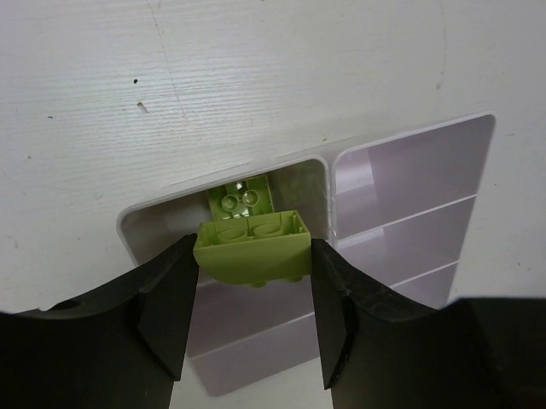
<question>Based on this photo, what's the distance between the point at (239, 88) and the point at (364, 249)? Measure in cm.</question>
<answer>18.1 cm or so.</answer>
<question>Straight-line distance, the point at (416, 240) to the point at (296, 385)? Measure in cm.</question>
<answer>About 17.7 cm, straight-line.</answer>
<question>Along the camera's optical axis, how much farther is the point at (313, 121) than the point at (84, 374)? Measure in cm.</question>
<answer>Roughly 22.6 cm farther from the camera.</answer>
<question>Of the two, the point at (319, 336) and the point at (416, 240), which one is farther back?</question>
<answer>I'd go with the point at (416, 240).</answer>
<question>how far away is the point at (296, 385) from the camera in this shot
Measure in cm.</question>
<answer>Somewhere near 31.6 cm.</answer>
